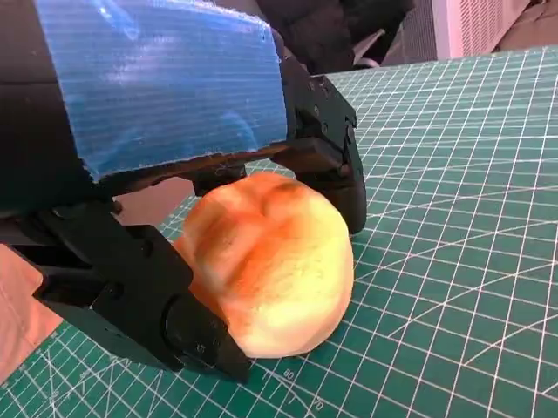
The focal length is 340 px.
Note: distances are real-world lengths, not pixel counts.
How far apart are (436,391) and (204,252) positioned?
8.6 centimetres

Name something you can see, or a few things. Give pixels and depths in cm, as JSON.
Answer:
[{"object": "round golden bun", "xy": [271, 261], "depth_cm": 11.1}]

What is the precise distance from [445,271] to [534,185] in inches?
2.44

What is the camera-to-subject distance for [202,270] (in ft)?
0.367

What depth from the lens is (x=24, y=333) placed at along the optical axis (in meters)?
0.570

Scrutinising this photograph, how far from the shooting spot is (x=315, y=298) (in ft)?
0.354

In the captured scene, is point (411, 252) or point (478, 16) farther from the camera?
point (478, 16)

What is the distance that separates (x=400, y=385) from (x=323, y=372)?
0.087 feet

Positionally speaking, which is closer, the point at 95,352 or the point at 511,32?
the point at 95,352

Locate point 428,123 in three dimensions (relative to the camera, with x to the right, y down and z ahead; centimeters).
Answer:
(9.6, -5.6, 21.6)

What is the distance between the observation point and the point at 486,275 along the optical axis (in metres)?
0.128

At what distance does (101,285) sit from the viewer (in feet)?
0.233

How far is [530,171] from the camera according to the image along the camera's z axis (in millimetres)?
159

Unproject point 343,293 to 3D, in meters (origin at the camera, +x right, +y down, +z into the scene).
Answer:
(0.022, 0.028, 0.115)

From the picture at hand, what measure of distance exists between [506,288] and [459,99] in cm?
14.8

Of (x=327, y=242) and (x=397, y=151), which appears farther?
(x=397, y=151)

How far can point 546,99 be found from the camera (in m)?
0.192

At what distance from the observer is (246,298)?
0.107m
